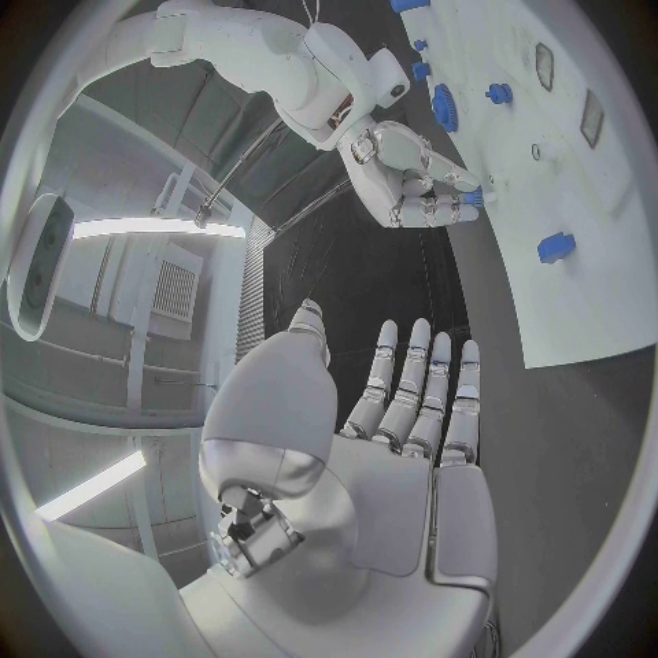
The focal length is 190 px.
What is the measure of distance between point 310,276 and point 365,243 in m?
0.384

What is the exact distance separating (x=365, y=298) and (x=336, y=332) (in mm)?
209

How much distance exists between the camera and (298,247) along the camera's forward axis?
1209mm

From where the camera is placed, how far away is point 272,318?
132.9 cm

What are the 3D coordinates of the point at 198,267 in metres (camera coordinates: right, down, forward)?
(-1.621, -0.610, 1.890)

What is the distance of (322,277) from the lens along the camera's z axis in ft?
3.428

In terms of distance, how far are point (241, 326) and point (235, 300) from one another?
0.292 metres

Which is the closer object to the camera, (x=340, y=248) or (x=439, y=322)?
(x=439, y=322)

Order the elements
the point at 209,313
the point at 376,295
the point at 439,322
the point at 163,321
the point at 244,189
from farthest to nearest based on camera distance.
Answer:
the point at 209,313 > the point at 163,321 > the point at 244,189 > the point at 376,295 > the point at 439,322

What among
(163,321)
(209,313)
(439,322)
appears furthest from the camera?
(209,313)

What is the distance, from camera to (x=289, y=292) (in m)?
1.224

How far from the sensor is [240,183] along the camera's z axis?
101.3cm

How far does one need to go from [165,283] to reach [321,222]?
1.813 meters

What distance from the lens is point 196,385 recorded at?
76.06 inches

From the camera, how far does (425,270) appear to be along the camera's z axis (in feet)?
2.242

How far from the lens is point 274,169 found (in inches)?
38.59

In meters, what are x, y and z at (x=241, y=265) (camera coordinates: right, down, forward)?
(-0.943, -0.553, 1.797)

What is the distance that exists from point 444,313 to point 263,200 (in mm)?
1276

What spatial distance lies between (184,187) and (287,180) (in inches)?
55.63

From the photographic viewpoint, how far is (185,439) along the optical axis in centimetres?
150.9

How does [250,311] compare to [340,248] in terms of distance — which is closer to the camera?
[340,248]

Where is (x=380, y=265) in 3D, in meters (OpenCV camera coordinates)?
(0.228, -0.241, 0.820)

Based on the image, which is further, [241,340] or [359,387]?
[241,340]
